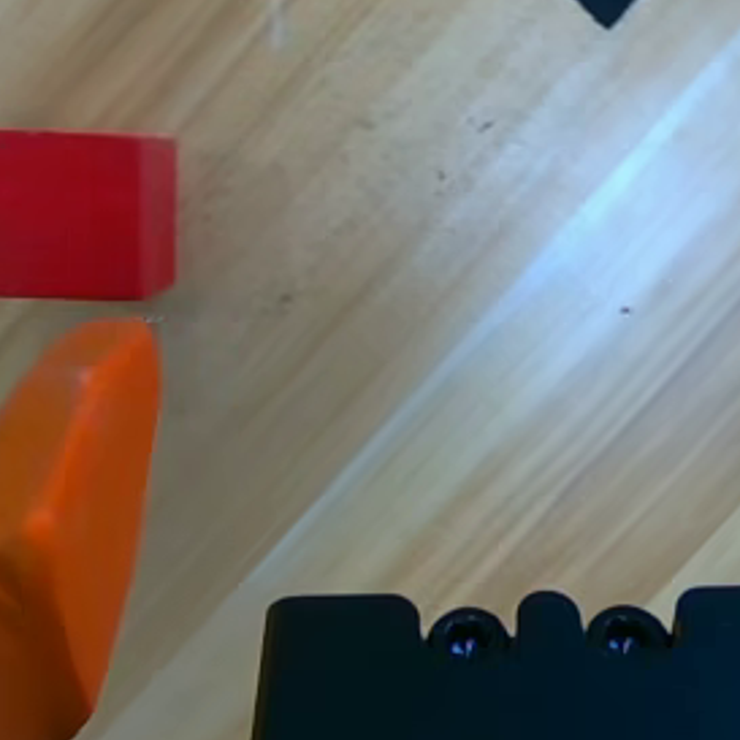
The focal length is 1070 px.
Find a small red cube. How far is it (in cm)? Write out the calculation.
Location: (77, 210)
Endpoints: (75, 134), (75, 299)
Apparent span = 299 - 134 = 165 px
Physical span ~ 3.9 cm
Depth = focal length * physical span / apparent span = 1070 * 3.9 / 165 = 25.3 cm
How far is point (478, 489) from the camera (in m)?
0.30
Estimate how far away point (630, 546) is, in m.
0.30
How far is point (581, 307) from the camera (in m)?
0.30
